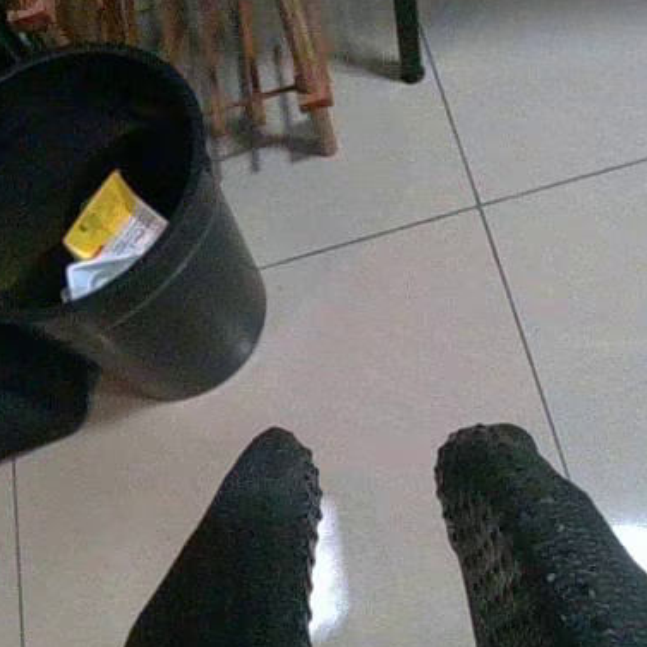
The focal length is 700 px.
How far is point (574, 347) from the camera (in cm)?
68.1
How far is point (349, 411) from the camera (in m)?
0.71
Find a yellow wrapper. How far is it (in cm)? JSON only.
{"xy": [115, 215], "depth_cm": 67.4}
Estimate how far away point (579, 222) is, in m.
0.72
